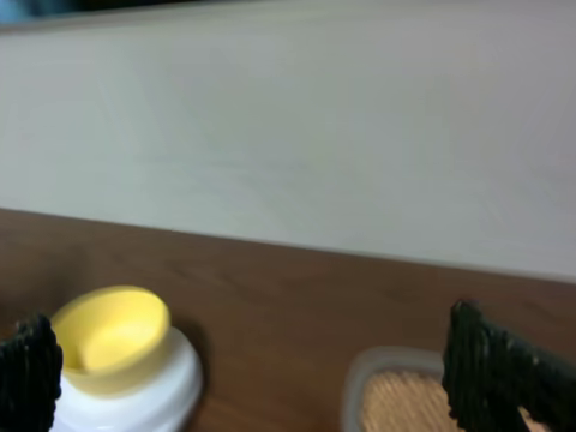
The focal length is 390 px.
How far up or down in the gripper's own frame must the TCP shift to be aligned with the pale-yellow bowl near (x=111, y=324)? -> 220 millimetres down
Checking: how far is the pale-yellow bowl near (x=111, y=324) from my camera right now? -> roughly 431 millimetres
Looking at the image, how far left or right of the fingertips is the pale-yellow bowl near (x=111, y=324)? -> 150 millimetres left
